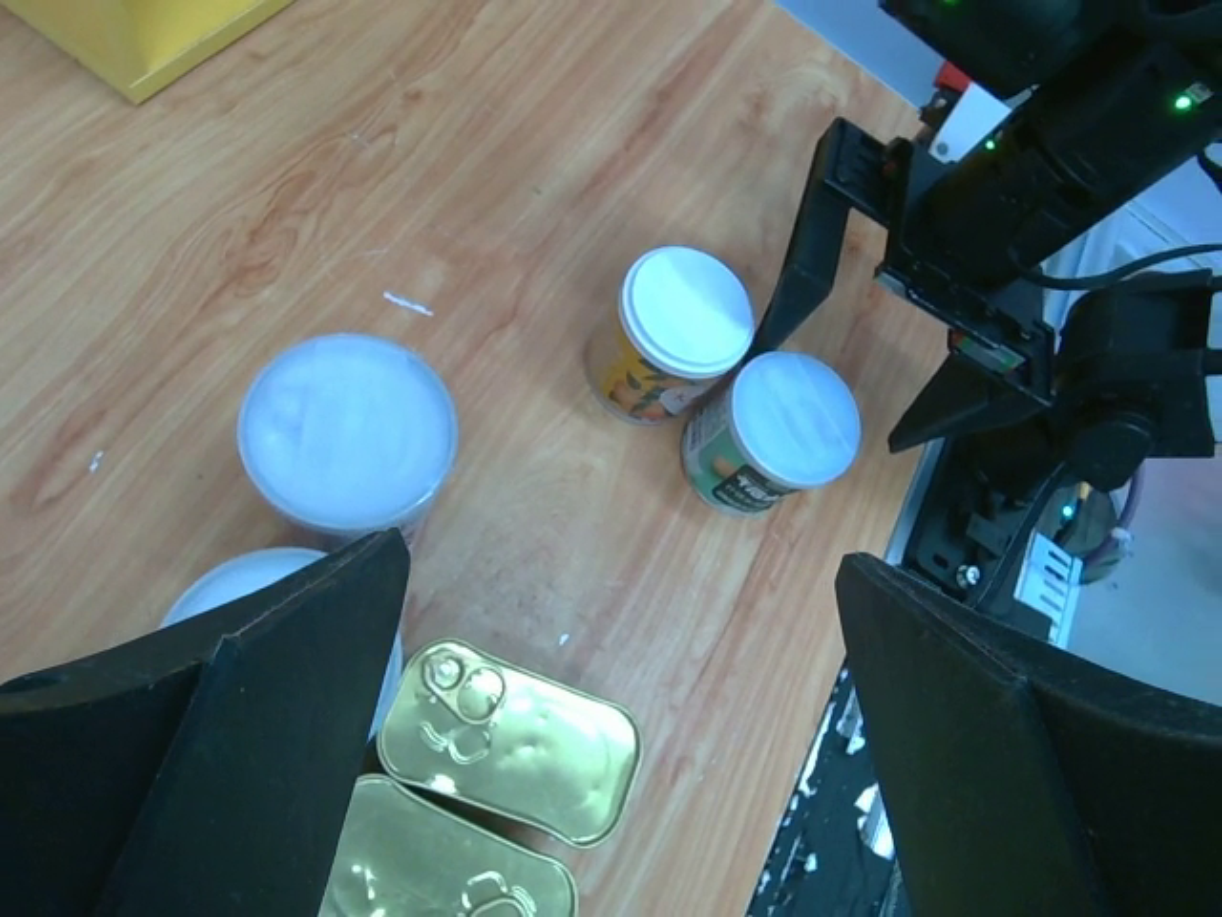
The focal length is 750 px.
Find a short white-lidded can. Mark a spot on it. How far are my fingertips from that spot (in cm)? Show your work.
Where the fingertips would meet: pixel (618, 558), depth ≈ 14.9 cm
Short white-lidded can: pixel (778, 434), depth ≈ 34.4 cm
Ahead = object depth − fingertip depth = 34.4 − 14.9 = 19.5 cm
Right of the fingertips ≈ 7.2 cm
Down from the fingertips ≈ -3.3 cm
Total distance = √(ahead² + right² + down²) = √(19.5² + 7.2² + (-3.3)²) = 21.0 cm
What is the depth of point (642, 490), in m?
0.392
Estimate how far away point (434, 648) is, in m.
0.289
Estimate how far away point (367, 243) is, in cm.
38.7
